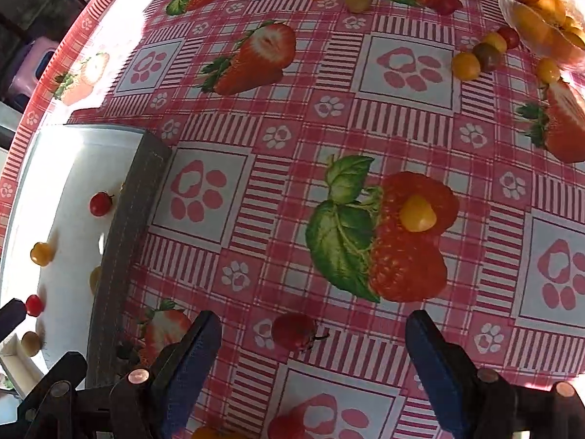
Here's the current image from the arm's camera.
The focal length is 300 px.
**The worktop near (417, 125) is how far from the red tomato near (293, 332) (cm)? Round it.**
14 cm

